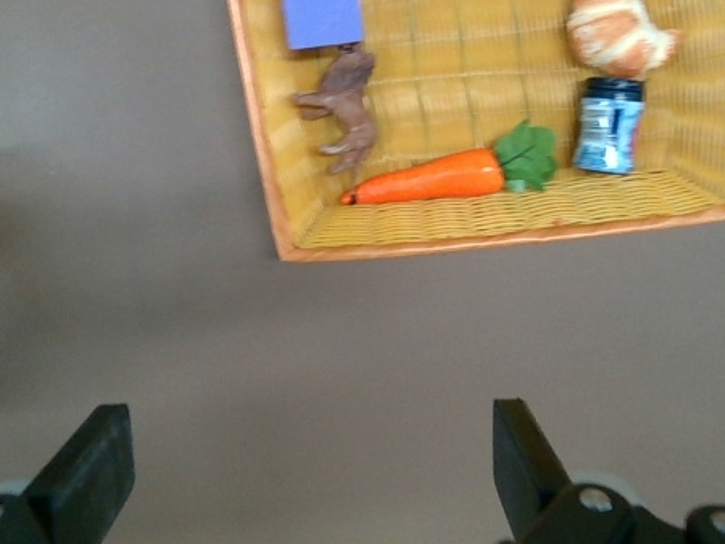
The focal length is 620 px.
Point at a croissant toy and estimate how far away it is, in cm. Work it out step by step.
Pixel: (620, 18)
Endpoints: (568, 39), (648, 11)
Size in the image = sqrt((648 - 568)^2 + (39 - 11)^2) = 85 px
Real size: about 6.5 cm
Distance = focal length * real size / size in the image = 620 * 6.5 / 85 = 47.4 cm
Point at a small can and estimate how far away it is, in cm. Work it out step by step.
Pixel: (609, 126)
Endpoints: (604, 172), (615, 80)
Size in the image = sqrt((615 - 604)^2 + (172 - 80)^2) = 93 px
Real size: about 7.6 cm
Distance = focal length * real size / size in the image = 620 * 7.6 / 93 = 50.7 cm
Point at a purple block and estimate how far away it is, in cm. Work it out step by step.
Pixel: (321, 3)
Endpoints: (282, 10), (361, 1)
Size in the image = sqrt((361 - 282)^2 + (10 - 1)^2) = 80 px
Real size: about 6.2 cm
Distance = focal length * real size / size in the image = 620 * 6.2 / 80 = 48.0 cm
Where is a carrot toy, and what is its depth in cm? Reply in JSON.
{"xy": [431, 180], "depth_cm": 53.9}
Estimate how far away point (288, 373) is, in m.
0.60
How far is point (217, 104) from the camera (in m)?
0.56
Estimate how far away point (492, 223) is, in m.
0.52
